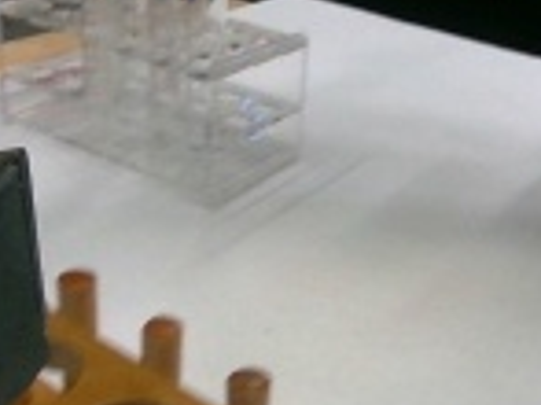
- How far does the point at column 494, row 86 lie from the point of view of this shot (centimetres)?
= 58.0
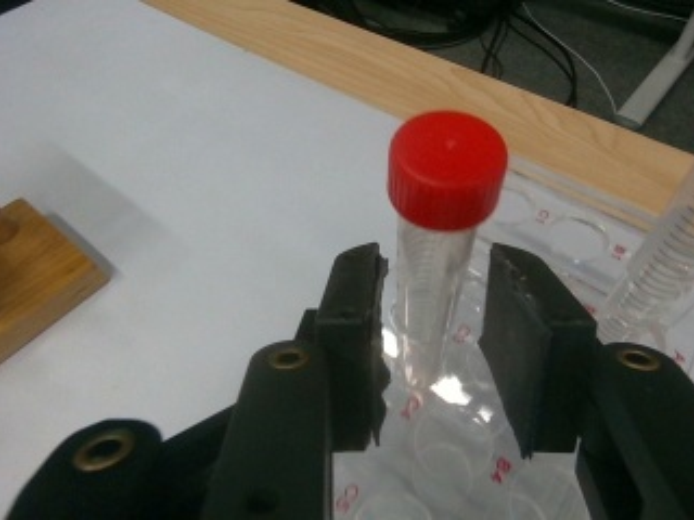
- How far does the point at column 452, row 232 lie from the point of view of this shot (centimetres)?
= 8.3
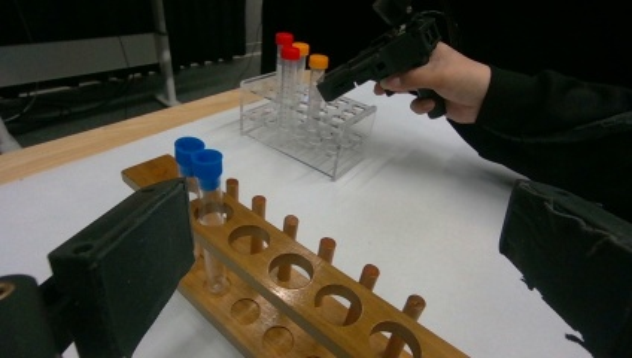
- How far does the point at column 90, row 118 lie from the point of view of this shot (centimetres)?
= 164.7
